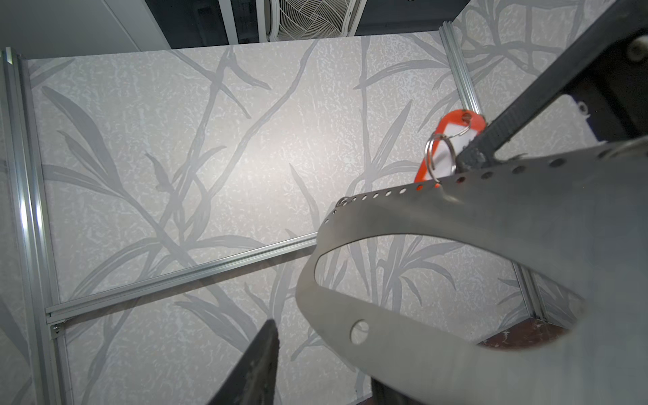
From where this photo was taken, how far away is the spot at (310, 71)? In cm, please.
~69.6 cm
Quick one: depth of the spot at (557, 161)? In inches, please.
~3.3 in
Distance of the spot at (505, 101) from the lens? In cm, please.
~69.6 cm
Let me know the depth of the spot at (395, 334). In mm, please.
~66 mm
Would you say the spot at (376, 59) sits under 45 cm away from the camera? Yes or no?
No
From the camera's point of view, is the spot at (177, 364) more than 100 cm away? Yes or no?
No
